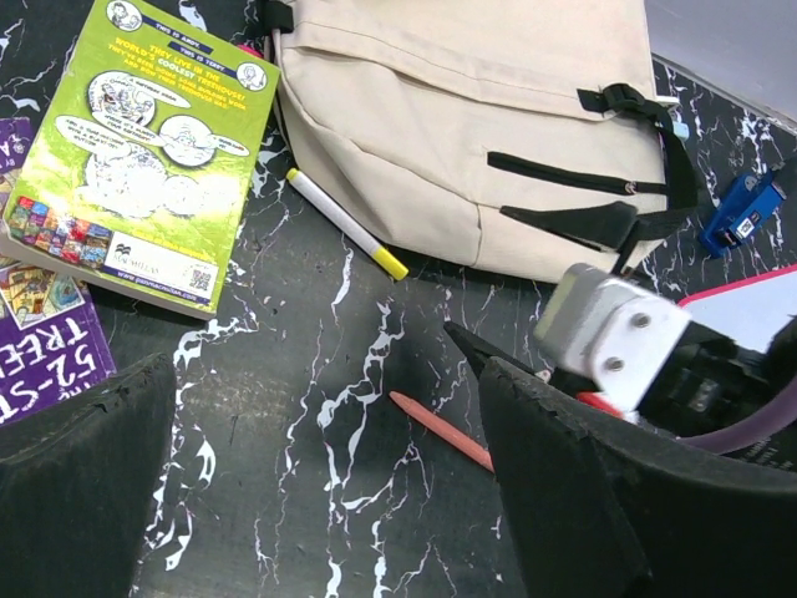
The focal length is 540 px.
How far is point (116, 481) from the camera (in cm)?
10.9
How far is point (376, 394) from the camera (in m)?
0.402
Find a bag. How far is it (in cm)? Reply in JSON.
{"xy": [473, 125], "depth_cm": 46.6}
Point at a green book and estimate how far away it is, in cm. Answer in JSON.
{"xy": [121, 214], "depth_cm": 32.9}
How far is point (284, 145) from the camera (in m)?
0.433
